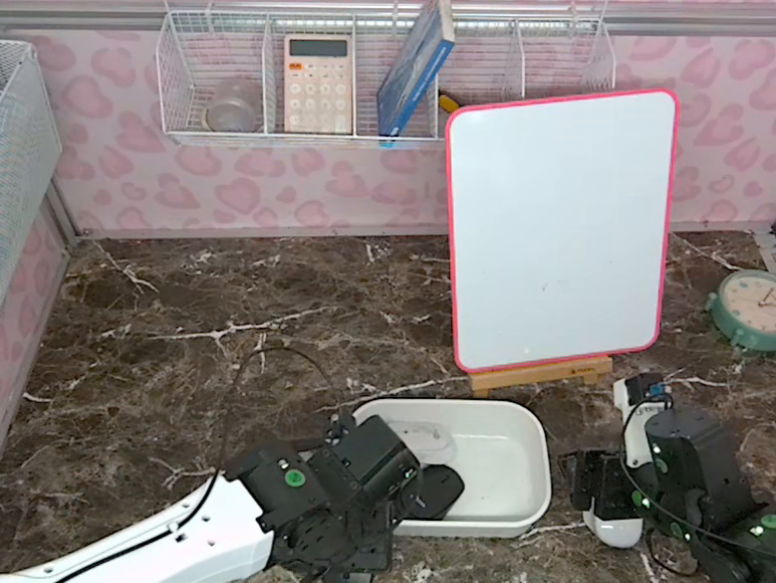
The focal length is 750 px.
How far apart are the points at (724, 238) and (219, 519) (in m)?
1.00
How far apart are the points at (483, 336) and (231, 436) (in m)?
0.36
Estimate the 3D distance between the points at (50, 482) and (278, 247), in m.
0.48
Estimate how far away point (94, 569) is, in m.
0.47
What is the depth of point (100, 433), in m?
1.01
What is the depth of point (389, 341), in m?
1.09
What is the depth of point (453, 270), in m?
0.94
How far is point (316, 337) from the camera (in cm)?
110.3
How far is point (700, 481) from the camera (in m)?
0.62
